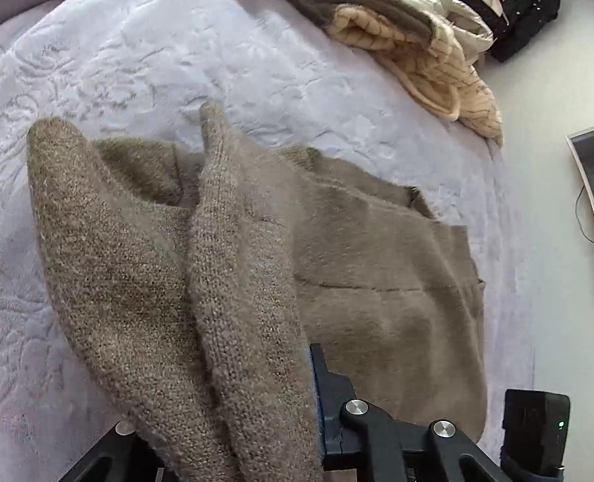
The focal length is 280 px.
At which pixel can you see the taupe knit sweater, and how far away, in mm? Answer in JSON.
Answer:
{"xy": [376, 264], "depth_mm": 219}

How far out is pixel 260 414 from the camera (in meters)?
0.060

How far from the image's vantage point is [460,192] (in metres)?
0.388

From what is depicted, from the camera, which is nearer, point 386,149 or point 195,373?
point 195,373

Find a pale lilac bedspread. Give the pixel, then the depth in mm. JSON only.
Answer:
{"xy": [191, 56], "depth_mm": 189}

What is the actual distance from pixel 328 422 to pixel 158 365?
1.96 inches

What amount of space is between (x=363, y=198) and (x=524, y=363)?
0.544m

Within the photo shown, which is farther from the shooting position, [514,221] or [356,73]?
[514,221]

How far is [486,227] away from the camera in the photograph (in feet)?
1.406

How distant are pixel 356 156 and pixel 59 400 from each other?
29.2 cm

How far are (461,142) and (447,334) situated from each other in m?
0.401

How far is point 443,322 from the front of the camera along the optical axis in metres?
0.242

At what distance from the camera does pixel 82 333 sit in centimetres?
5.4

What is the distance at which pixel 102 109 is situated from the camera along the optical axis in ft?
0.462

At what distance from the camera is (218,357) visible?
6.6 centimetres

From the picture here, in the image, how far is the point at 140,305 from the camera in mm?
69

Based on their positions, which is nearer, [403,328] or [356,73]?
[403,328]

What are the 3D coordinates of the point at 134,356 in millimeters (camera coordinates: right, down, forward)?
(-41, 28, 59)

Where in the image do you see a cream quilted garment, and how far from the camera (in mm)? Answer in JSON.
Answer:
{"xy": [432, 70], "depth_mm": 383}

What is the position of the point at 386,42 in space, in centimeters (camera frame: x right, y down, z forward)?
(13.7, -30.7, 34.3)
